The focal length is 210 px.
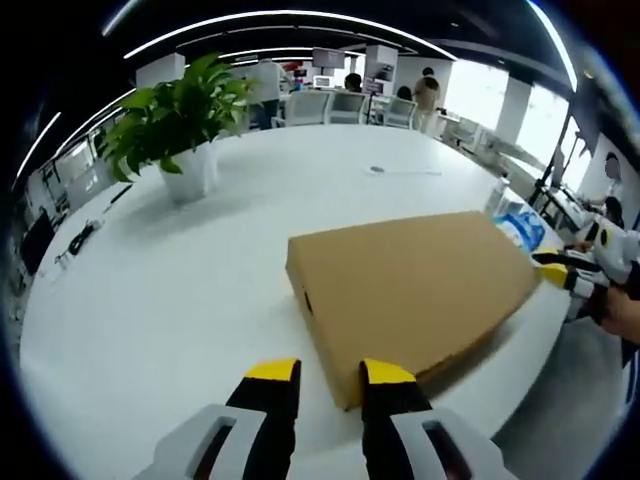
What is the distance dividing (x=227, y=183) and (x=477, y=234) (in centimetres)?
53.1

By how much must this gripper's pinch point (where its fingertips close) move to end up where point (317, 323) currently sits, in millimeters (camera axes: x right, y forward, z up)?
(-6, 17, 7)

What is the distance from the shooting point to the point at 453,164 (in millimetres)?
691

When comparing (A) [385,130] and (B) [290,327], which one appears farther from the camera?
(A) [385,130]

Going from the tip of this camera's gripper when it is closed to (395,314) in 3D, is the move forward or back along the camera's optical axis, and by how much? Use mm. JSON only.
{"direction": "forward", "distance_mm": 24}

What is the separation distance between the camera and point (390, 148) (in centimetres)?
69.9

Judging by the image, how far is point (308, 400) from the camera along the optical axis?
18.0 cm

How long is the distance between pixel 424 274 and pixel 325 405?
16.1cm

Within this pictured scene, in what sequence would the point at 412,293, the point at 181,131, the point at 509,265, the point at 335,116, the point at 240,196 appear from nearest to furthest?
the point at 412,293, the point at 509,265, the point at 181,131, the point at 240,196, the point at 335,116

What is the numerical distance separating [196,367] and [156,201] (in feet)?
1.584

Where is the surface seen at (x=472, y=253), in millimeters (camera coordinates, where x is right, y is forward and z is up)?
(164, 202, 8)

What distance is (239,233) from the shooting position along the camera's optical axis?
336 mm

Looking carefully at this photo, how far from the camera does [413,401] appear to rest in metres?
0.062

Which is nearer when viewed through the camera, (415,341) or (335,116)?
(415,341)

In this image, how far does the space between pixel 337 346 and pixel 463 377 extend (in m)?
0.193

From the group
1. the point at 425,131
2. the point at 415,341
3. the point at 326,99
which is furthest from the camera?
the point at 425,131

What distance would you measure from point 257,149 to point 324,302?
2.226 feet

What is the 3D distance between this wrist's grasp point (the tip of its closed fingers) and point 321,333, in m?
0.013

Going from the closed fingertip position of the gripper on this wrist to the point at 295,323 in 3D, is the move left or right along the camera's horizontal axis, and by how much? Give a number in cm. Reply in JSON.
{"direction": "left", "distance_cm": 3.8}

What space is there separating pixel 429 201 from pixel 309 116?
79.11 inches

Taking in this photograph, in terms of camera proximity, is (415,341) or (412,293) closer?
(415,341)

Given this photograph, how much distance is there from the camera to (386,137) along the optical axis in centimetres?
82.3

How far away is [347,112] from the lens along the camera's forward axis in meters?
2.101

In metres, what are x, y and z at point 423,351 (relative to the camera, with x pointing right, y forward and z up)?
(0.066, 0.128, -0.064)

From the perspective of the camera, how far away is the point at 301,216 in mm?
374

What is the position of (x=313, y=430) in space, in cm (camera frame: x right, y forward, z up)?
(-1.6, 15.8, -16.7)

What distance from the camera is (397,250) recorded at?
0.640 ft
